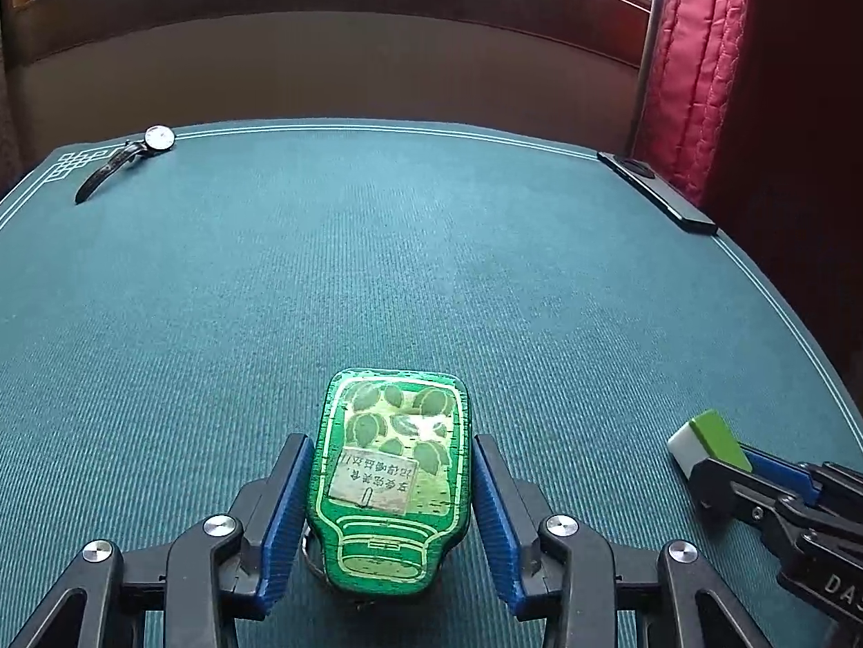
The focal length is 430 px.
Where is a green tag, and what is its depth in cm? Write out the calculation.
Location: (388, 499)
Edge pixels: (309, 480), (470, 486)
Apparent size = √((470 − 309)² + (486 − 480)²) = 161 px
Real size ≈ 4.0 cm
Depth = focal length × real size / apparent size = 430 × 4.0 / 161 = 10.7 cm
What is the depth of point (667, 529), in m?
0.134
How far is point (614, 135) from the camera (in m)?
0.604
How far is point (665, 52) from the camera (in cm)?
40.2
